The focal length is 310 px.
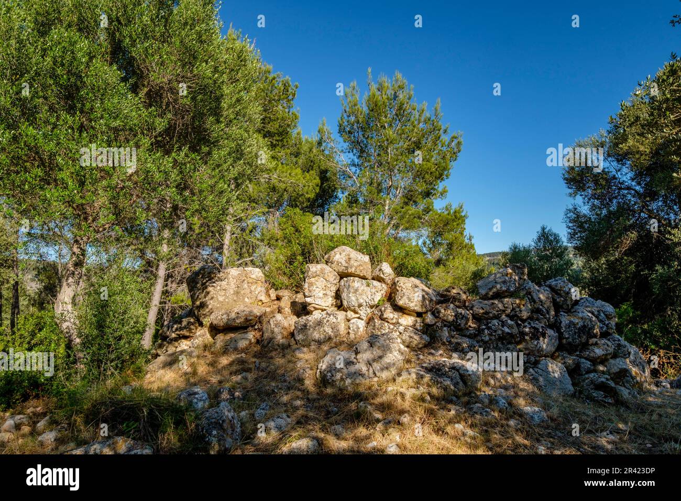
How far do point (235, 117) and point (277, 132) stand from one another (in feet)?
30.9

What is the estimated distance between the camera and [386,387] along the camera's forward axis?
709 cm

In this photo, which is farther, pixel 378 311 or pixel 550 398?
pixel 378 311

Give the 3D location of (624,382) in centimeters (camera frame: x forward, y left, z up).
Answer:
(862, -782, -363)

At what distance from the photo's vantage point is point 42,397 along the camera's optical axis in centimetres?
729

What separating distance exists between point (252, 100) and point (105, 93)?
23.5ft

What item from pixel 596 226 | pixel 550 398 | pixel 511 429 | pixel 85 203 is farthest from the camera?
pixel 596 226

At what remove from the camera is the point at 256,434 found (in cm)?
568

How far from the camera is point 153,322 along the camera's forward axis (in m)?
12.0

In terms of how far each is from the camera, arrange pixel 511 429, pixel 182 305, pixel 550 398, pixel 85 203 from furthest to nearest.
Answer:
pixel 182 305
pixel 85 203
pixel 550 398
pixel 511 429

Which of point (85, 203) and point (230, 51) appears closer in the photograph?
point (85, 203)

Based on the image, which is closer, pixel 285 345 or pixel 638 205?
pixel 285 345

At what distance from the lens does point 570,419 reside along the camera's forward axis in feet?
21.1

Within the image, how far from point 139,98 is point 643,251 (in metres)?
25.8

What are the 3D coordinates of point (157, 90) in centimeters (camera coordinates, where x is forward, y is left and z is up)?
(1102, 642, 563)

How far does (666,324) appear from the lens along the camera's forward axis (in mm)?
14781

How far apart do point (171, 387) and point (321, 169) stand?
60.3 ft

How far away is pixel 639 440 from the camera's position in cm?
571

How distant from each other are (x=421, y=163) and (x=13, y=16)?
19865 mm

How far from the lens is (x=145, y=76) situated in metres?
10.7

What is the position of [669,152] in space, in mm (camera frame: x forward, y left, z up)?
(9555, -10038, 2979)

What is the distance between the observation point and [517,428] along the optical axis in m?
5.95

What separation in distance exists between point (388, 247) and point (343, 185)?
39.9 feet
